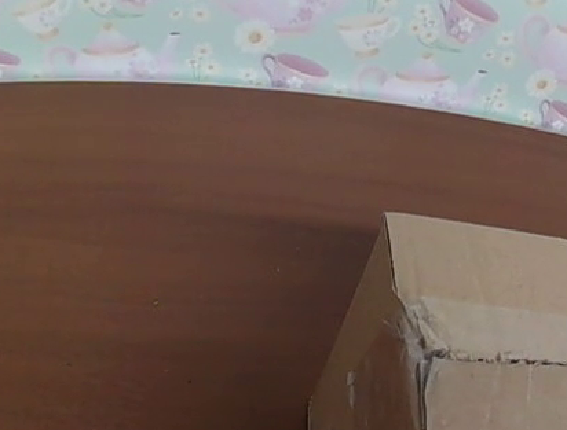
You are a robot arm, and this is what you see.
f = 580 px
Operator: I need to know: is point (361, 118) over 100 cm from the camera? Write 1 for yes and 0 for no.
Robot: 0
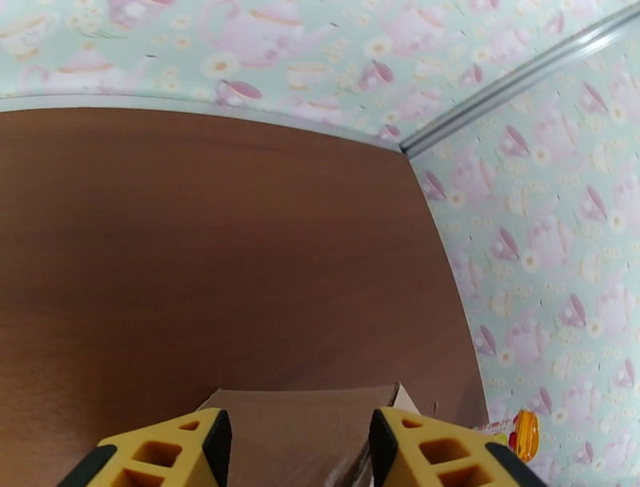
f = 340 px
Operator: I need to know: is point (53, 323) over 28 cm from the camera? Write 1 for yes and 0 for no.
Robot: 0
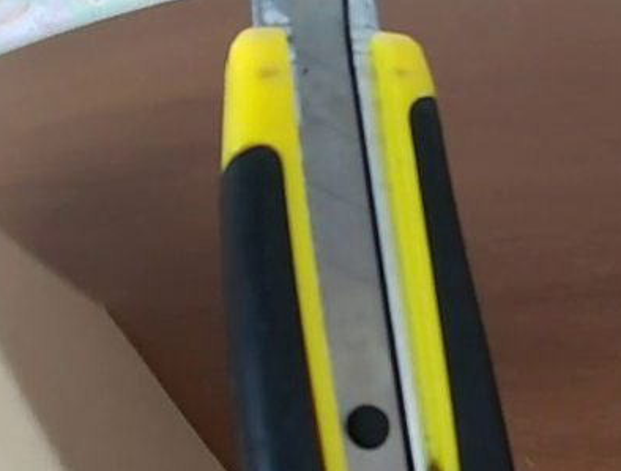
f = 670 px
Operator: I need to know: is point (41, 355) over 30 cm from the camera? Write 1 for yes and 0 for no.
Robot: 0
